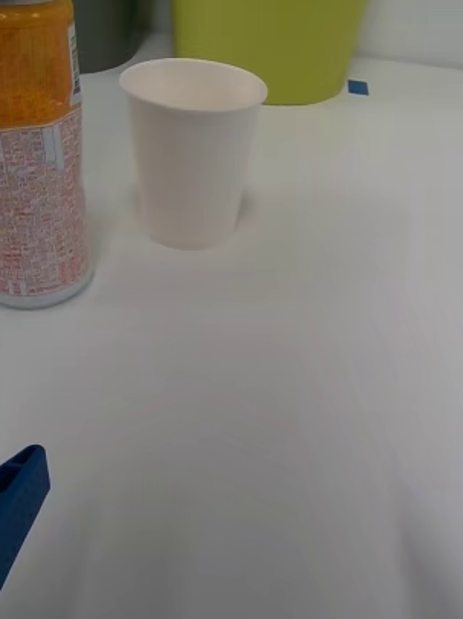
> What's nearer the camera in this picture, the orange can at pixel [6, 138] or the surface at [107, 71]?
the orange can at pixel [6, 138]
> Would you say the paper cup at pixel [193, 150] sits under 68cm away from the camera?
yes
> How far is the surface at [320, 286] from me, looking through this camera?
30.8cm
> How far from the camera would you say the surface at [118, 301] is?
28.8cm
> What's the length of the vector from the paper cup at pixel [193, 150] to the orange can at pixel [6, 138]?
8.6cm
> Tell me how far into the scene the surface at [443, 554] sits, measured from the camera.
20.0cm
